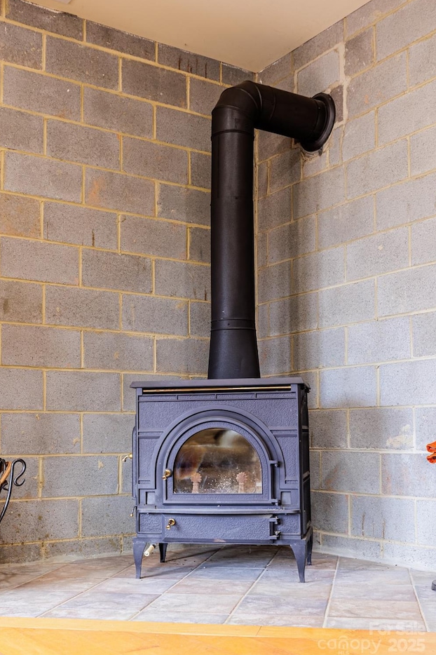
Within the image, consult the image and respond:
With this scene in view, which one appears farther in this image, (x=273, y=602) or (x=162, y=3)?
(x=162, y=3)

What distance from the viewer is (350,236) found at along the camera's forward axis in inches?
130

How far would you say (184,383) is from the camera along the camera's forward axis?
9.21 ft

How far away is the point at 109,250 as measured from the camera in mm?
3392

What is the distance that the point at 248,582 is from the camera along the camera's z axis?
2651mm

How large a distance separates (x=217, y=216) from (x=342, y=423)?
1.11m

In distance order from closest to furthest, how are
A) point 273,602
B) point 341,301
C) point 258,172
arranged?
point 273,602 → point 341,301 → point 258,172

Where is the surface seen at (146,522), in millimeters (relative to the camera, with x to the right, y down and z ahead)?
(-282, 774, 2807)

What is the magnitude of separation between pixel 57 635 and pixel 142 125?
2418 mm

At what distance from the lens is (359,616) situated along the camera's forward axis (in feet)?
7.07

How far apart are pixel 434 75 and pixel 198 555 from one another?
2335mm

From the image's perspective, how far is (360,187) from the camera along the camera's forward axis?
3.26 m

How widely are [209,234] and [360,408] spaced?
4.03 ft

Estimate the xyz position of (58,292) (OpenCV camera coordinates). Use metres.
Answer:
(-0.73, -0.16, 3.23)

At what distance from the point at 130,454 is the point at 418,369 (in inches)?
53.9

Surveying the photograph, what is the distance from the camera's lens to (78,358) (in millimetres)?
3253

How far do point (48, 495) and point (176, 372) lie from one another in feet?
2.81

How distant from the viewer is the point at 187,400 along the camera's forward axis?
2.82 meters

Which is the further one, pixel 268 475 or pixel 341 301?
pixel 341 301

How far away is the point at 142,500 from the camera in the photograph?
282 cm

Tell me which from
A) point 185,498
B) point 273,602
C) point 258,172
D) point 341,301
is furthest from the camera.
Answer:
point 258,172

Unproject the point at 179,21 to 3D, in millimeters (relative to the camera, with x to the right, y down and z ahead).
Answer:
(-188, -1476, 3412)

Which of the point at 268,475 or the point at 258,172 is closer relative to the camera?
the point at 268,475
